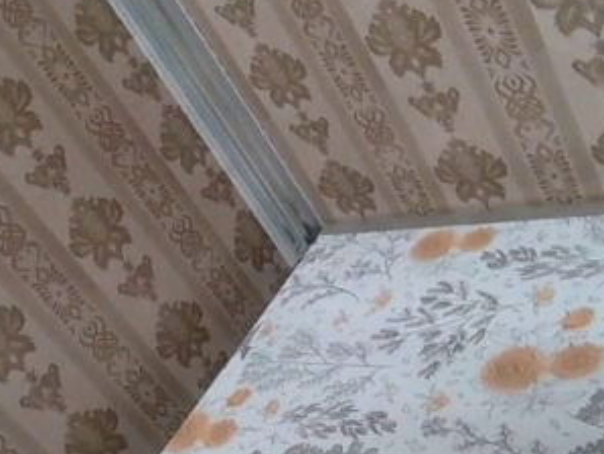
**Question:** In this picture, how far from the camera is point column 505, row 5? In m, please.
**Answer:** 0.608 metres.

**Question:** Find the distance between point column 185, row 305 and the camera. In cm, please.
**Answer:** 78.8 centimetres.

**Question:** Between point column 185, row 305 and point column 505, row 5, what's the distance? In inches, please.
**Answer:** 15.5 inches.

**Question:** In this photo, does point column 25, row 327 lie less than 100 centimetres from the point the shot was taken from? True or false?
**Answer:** True.

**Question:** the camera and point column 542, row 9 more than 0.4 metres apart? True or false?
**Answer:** True.

